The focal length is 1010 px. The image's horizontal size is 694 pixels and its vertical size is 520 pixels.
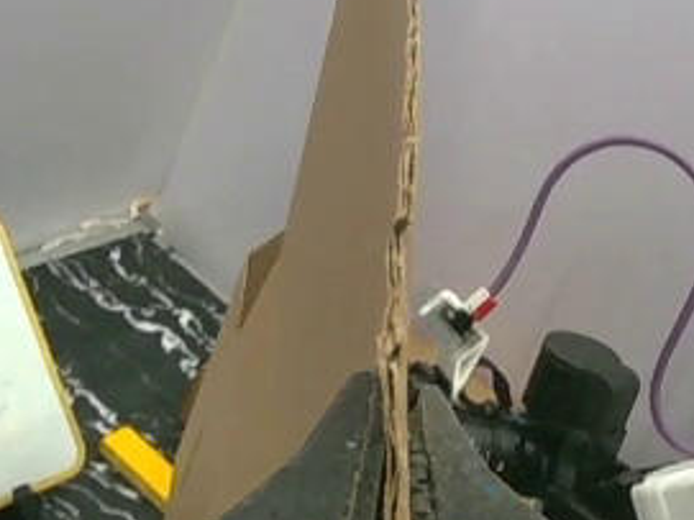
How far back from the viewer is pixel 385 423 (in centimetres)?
12.0

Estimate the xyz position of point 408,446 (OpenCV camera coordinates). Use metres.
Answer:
(0.007, 0.021, 0.111)

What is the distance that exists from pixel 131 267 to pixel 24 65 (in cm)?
24.6

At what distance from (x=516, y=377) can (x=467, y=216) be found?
0.520 ft

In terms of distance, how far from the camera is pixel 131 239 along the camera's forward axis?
1065 millimetres

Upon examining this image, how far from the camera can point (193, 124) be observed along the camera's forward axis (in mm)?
1097

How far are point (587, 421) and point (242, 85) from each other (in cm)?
55.3

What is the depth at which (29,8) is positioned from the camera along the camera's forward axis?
819 mm

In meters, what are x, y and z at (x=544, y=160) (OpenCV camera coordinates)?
(0.174, -0.087, 0.876)

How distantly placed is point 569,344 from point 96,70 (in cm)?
50.8

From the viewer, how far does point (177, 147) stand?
111.1 cm

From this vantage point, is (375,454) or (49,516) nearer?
(375,454)

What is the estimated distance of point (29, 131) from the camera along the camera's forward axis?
910 mm

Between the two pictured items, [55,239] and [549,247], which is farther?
[55,239]

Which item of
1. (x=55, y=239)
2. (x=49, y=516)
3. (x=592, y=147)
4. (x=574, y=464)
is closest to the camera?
(x=574, y=464)

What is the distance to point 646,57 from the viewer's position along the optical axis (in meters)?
0.804

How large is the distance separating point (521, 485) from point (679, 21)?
1.263 feet

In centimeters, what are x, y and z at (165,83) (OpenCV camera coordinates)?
(-18.0, -17.7, 102.1)

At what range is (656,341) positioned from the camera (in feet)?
2.811

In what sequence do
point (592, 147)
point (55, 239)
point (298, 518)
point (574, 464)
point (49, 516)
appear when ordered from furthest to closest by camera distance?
point (55, 239) → point (592, 147) → point (49, 516) → point (574, 464) → point (298, 518)

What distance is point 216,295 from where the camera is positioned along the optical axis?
1.046 m

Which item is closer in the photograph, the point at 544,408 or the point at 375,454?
the point at 375,454

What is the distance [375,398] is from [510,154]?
0.784 m
